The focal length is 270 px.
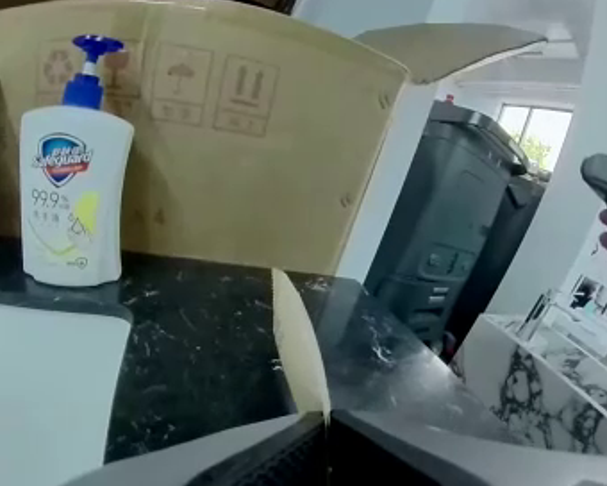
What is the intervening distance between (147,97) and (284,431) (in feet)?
0.905

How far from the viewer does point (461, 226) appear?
0.863 metres

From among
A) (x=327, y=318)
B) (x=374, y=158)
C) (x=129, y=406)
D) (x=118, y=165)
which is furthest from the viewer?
(x=374, y=158)

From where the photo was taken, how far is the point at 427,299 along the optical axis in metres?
0.922

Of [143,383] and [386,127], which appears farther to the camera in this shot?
[386,127]

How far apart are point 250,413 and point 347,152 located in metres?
0.269

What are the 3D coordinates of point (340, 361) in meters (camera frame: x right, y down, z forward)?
(0.031, 0.101, 0.213)

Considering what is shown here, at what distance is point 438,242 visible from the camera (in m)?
0.846

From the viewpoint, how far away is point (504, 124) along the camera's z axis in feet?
16.704

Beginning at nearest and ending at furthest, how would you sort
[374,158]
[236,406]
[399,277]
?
[236,406]
[374,158]
[399,277]

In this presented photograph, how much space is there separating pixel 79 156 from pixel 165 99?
9.4 cm

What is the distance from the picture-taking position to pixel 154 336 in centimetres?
17.7

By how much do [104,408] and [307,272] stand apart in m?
0.289

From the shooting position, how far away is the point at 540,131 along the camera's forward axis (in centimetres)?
434.6

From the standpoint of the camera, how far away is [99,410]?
4.45 inches

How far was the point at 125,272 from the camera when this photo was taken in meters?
0.241

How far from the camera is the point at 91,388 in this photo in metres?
0.124

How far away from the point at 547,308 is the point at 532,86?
658.6 centimetres

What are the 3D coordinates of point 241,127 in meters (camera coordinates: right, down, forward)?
(-0.059, -0.112, 0.254)

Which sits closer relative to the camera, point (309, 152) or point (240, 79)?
point (240, 79)

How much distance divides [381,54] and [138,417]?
357 mm

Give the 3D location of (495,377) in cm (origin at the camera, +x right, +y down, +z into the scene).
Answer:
(46.6, 31.4, 50.8)

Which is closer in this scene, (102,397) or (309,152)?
(102,397)
